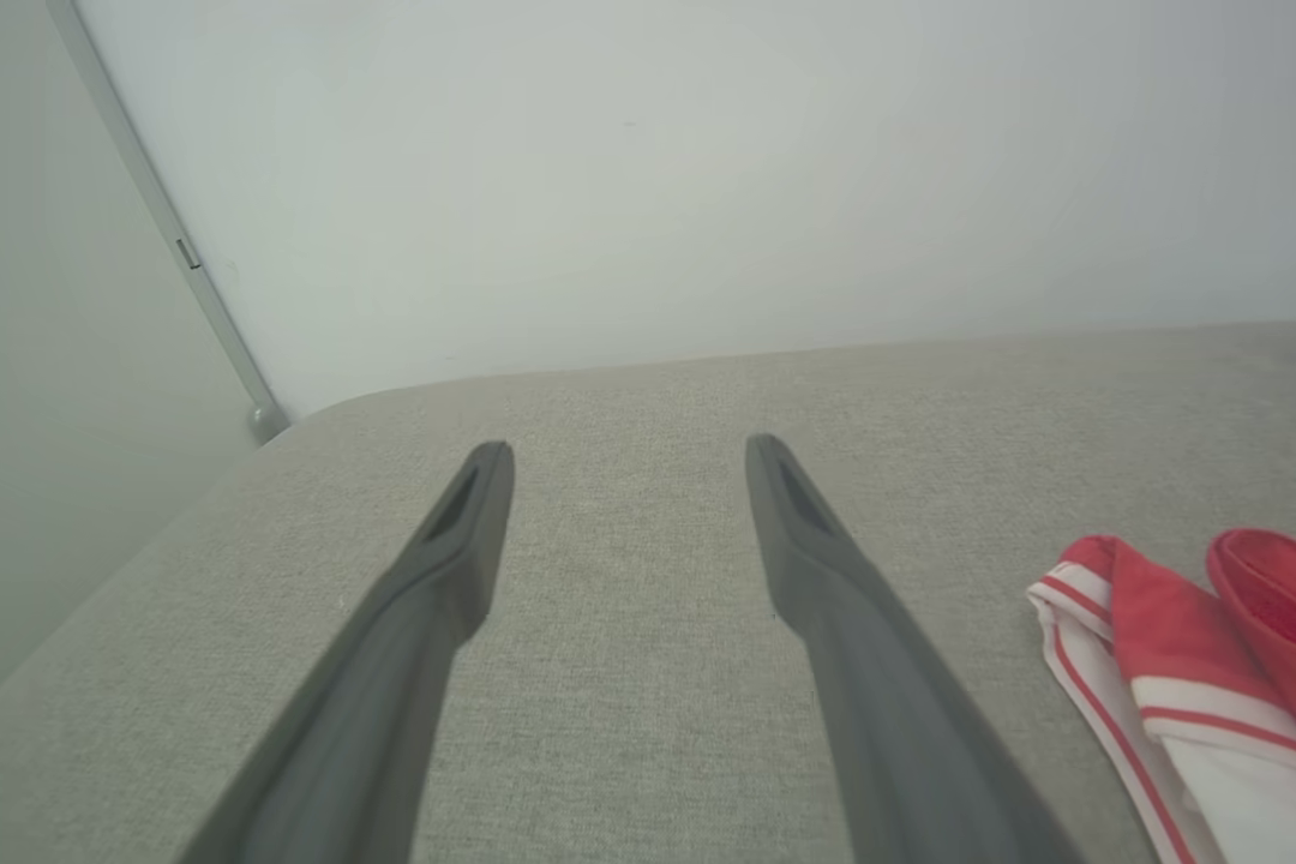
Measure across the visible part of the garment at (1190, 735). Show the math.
True span ≈ 5.0 cm
Endpoints: (1124, 782), (1268, 680)
Apparent span = sqrt((1268 - 1124)^2 + (782 - 680)^2) = 176 px
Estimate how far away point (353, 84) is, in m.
0.591
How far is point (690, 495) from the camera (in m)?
0.309
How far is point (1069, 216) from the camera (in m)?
0.562
